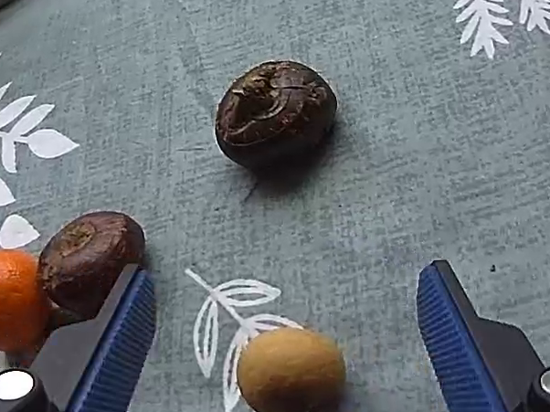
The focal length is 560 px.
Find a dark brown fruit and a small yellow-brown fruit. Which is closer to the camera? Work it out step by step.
Dark brown fruit: at (279, 110), depth ≈ 19.0 cm
Small yellow-brown fruit: at (293, 374), depth ≈ 13.2 cm
Depths: 13.2 < 19.0
Closer to the camera: small yellow-brown fruit
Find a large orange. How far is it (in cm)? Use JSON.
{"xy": [5, 311], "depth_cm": 18.0}
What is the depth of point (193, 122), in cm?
23.5
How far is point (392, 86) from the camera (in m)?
0.202
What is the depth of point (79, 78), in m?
0.291
